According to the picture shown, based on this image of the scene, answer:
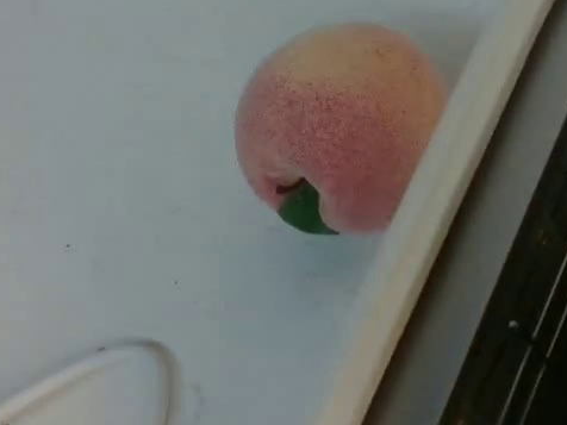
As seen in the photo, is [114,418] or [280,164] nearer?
[280,164]

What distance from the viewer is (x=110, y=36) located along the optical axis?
58.3 cm

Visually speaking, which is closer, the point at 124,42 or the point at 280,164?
the point at 280,164

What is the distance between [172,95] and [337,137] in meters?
0.184

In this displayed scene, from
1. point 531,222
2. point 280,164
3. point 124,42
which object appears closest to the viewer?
point 531,222

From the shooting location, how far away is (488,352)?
17.7cm

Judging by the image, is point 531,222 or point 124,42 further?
point 124,42

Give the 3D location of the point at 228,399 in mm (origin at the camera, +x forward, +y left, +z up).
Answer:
(417, 21, -71)

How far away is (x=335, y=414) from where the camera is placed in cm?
17.9

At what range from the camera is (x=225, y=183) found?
1.572 feet

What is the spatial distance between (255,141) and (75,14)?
0.875ft

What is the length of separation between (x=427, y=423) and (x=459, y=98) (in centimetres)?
6.5

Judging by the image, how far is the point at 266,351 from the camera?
41.9 cm

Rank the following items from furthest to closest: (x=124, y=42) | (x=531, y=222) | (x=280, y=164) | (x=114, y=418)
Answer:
(x=124, y=42)
(x=114, y=418)
(x=280, y=164)
(x=531, y=222)

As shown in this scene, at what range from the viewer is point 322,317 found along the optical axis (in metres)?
0.413

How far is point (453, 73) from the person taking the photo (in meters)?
0.443

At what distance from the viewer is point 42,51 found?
607 millimetres

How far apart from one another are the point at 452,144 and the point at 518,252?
0.027 meters

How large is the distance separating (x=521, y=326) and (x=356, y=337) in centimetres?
2.8

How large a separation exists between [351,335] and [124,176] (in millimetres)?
344

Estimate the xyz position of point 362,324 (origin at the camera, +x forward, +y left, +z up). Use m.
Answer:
(0.185, -0.013, -0.019)

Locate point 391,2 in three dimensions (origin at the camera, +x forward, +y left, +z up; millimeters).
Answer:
(485, -48, 94)

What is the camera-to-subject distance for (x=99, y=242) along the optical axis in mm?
502
